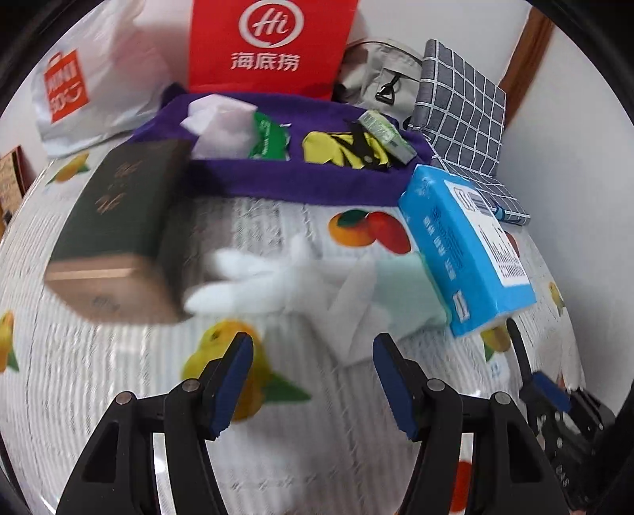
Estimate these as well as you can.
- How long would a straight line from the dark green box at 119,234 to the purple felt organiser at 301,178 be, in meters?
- My estimate is 0.151 meters.
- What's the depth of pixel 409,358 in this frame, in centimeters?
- I'd estimate 16.0 centimeters.
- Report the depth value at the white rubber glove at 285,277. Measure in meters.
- Roughly 0.150 meters.
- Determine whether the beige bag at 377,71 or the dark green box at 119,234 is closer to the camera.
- The dark green box is closer to the camera.
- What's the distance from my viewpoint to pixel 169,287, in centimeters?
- Roughly 11.6 centimeters from the viewpoint.
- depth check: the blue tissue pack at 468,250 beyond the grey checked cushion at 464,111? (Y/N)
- N
